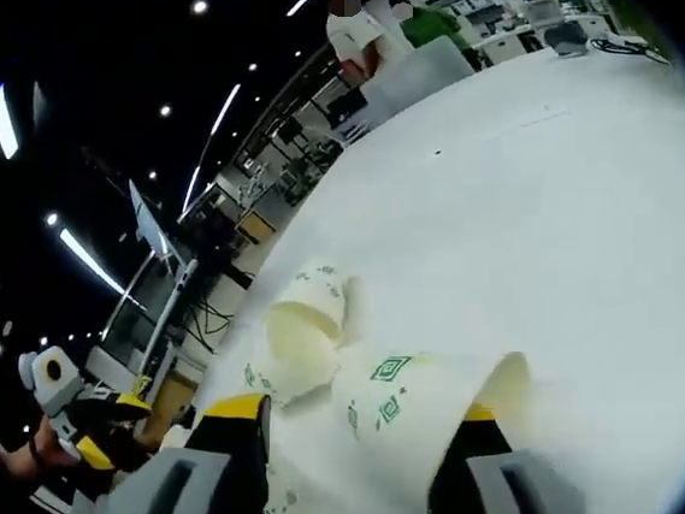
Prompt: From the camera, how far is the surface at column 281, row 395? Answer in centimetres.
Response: ~17.7 cm.

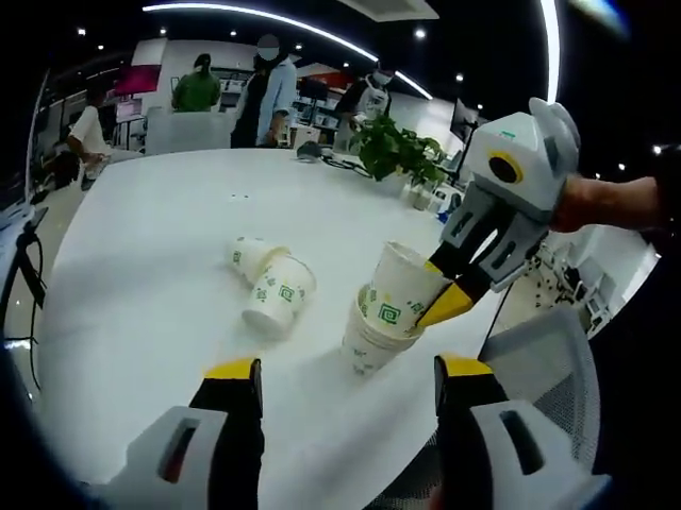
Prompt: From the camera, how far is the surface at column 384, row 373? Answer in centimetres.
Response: ~24.9 cm.

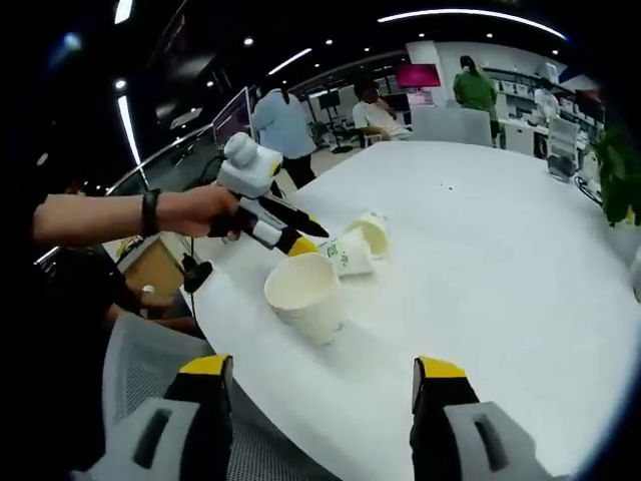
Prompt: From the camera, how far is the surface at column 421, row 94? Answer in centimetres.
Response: ~191.0 cm.

